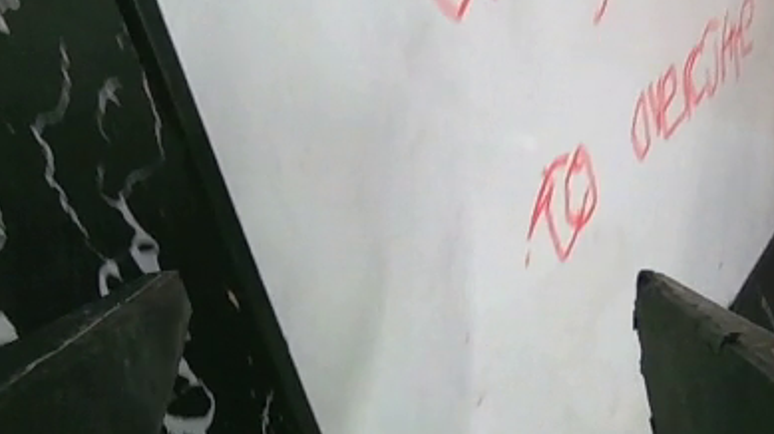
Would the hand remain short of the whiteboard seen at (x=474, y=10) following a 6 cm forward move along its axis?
yep
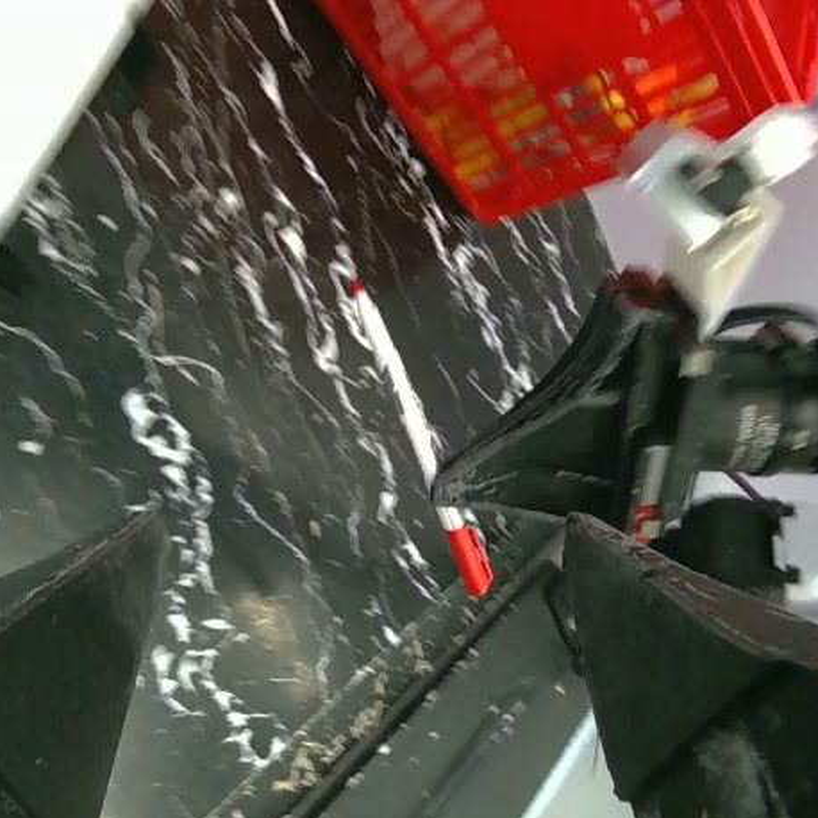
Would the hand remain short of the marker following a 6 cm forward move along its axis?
yep
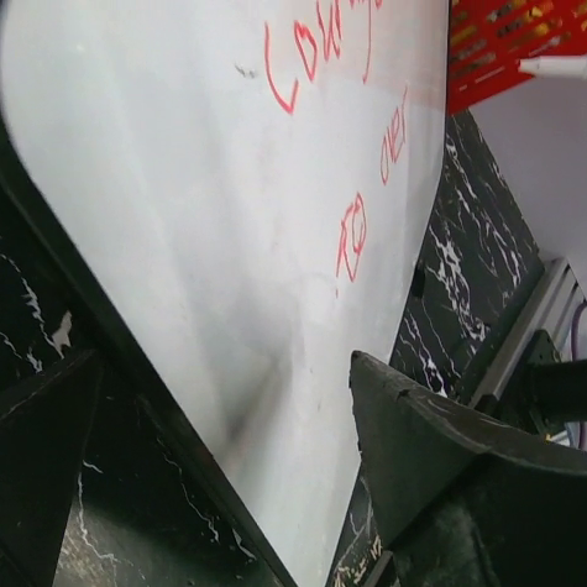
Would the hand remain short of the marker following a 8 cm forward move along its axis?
yep
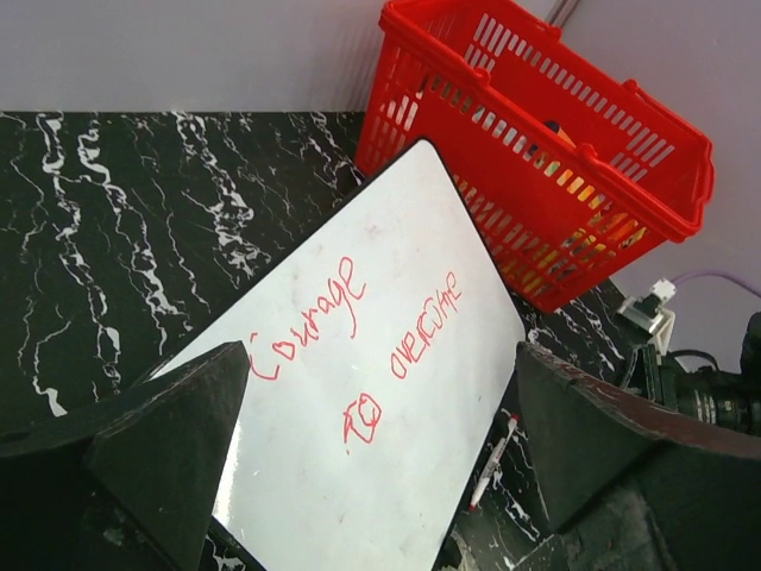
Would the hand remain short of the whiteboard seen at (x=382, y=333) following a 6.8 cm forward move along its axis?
yep
